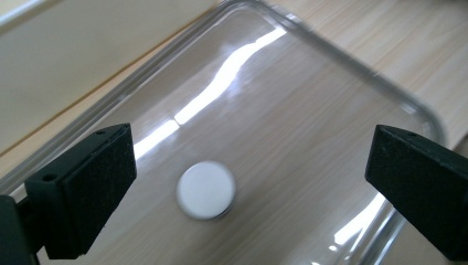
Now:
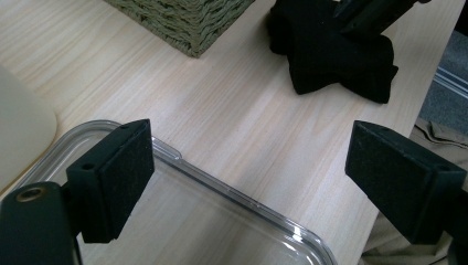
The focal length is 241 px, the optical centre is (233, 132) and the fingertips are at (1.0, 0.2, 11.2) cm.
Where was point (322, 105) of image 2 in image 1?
[444, 16]
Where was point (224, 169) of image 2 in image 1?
[348, 47]
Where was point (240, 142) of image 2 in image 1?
[363, 31]
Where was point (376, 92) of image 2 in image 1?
out of view
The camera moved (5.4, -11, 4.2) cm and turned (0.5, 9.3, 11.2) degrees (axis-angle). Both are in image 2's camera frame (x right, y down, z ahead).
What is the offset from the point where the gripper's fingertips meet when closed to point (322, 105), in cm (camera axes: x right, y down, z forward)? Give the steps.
In image 1: (444, 16)
Lens distortion: small
Without the rotation = (444, 16) rotated by (-0.5, -9.3, -11.2) degrees = (360, 0)
Parallax in y = 0 - 105 = -105 px
Pixels from centre = 0 - 132 = -132 px
Depth = (focal length * move down - pixels from centre * move ahead) / parallax = (241 * (-11) - (-132) * 4.2) / (-105) = (-2651 - (-554.4)) / (-105) = -2096.6 / (-105) = 20.0 cm
Right of the camera = (x - centre x) * depth / focal length = (322 - 233) * 20.0 / 241 = 7.4 cm
Down from the camera = (y - centre y) * depth / focal length = (105 - 132) * 20.0 / 241 = -2.2 cm
Offset = (right, down, depth) - fingertips = (7.4, -2.2, 20.0) - (1.0, 0.2, 11.2) = (6.4, -2.4, 8.8) cm
Between the fingers? no
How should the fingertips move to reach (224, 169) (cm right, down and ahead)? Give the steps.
In image 1: (348, 47)
Lens distortion: small
Without the rotation = (348, 47) rotated by (-0.5, -9.3, -11.2) degrees = (286, 38)
Parallax in y = 38 - 169 = -131 px
Pixels from centre = 38 - 132 = -94 px
Depth = (focal length * move down - pixels from centre * move ahead) / parallax = (241 * (-11) - (-94) * 4.2) / (-131) = (-2651 - (-394.8)) / (-131) = -2256.2 / (-131) = 17.2 cm
Right of the camera = (x - centre x) * depth / focal length = (224 - 233) * 17.2 / 241 = -0.6 cm
Down from the camera = (y - centre y) * depth / focal length = (169 - 132) * 17.2 / 241 = 2.6 cm
Offset = (right, down, depth) - fingertips = (-0.6, 2.6, 17.2) - (1.0, 0.2, 11.2) = (-1.6, 2.4, 6.0) cm
Between the fingers? no
